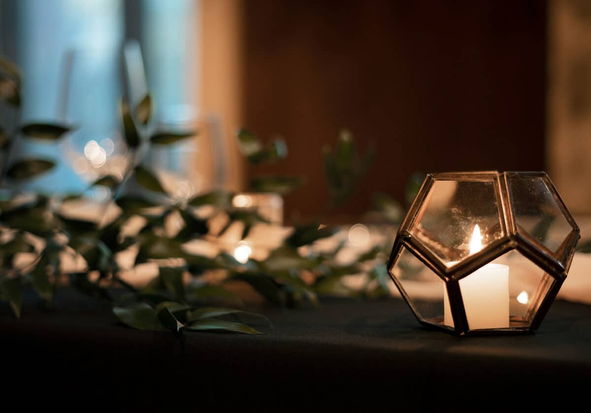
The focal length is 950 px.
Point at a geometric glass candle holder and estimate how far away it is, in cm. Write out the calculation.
Location: (483, 250)
Endpoints: (396, 286), (572, 217)
Apparent size = sqrt((572 - 396)^2 + (286 - 217)^2) = 189 px
True size: about 12.5 cm
Depth = focal length * true size / apparent size = 950 * 12.5 / 189 = 62.8 cm
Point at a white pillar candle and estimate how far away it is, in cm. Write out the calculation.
Location: (482, 293)
Endpoints: (477, 226), (481, 327)
Apparent size = sqrt((481 - 477)^2 + (327 - 226)^2) = 101 px
True size: about 6.8 cm
Depth = focal length * true size / apparent size = 950 * 6.8 / 101 = 64.0 cm
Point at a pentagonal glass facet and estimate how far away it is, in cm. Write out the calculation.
Location: (457, 218)
Endpoints: (422, 243), (495, 191)
Apparent size = sqrt((495 - 422)^2 + (243 - 191)^2) = 90 px
True size: about 5.9 cm
Depth = focal length * true size / apparent size = 950 * 5.9 / 90 = 62.3 cm
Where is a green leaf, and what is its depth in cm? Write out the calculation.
Location: (220, 312)
Endpoints: (186, 312), (270, 320)
Apparent size = sqrt((270 - 186)^2 + (320 - 312)^2) = 84 px
True size: about 5.9 cm
Depth = focal length * true size / apparent size = 950 * 5.9 / 84 = 66.7 cm
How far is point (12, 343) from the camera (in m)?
0.69
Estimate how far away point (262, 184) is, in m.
0.87
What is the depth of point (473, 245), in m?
0.62
